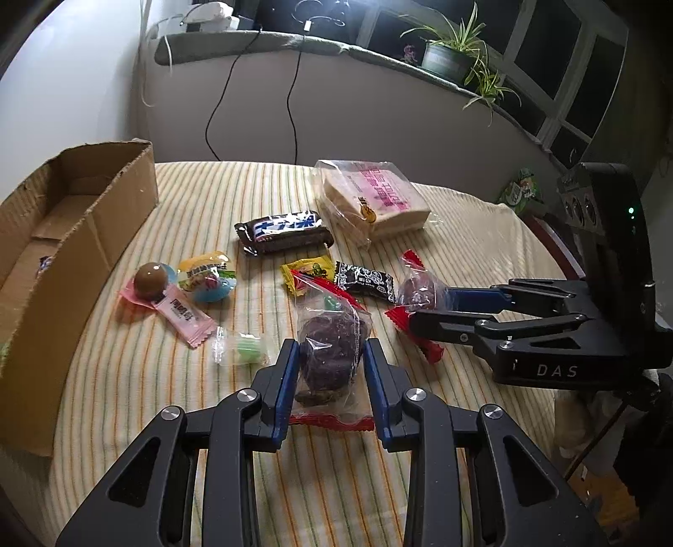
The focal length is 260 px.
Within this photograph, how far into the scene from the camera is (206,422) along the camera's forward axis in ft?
0.221

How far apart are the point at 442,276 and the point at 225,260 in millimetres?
195

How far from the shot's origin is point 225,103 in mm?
434

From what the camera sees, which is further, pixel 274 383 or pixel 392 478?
pixel 392 478

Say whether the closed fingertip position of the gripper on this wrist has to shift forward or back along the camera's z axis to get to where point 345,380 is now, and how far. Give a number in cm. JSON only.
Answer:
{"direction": "back", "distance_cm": 2.3}

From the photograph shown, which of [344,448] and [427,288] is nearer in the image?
[344,448]

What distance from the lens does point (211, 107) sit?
16.94 inches

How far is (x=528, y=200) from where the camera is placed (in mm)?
686

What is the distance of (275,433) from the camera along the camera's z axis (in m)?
0.067

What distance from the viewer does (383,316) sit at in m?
0.189

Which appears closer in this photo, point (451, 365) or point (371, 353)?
point (371, 353)

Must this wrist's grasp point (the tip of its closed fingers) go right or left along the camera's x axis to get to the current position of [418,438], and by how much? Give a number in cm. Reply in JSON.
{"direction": "right", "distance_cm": 2.7}

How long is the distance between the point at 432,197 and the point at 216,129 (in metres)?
0.479

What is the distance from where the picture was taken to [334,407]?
11.3 cm

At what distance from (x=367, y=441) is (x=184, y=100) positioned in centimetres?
65.2

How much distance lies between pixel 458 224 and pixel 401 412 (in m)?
0.303

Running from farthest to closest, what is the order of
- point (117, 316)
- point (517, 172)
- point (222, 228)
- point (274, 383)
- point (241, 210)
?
point (517, 172)
point (241, 210)
point (222, 228)
point (117, 316)
point (274, 383)

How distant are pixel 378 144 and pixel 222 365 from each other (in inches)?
25.42

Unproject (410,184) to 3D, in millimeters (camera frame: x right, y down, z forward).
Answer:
(91, -108, 274)

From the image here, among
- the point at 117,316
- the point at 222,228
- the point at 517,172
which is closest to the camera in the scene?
the point at 117,316

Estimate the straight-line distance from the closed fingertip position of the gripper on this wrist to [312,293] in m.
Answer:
0.029

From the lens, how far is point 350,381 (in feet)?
0.360

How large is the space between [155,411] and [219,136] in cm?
57.5

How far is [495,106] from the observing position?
1.723 feet

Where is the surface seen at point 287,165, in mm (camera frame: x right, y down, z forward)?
(-55, -142, 301)

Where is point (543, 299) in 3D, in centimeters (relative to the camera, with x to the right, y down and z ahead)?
(14.8, 1.4, 13.6)

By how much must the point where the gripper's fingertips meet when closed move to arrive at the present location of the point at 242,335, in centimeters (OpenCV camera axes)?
(-5.0, -0.3, 0.8)
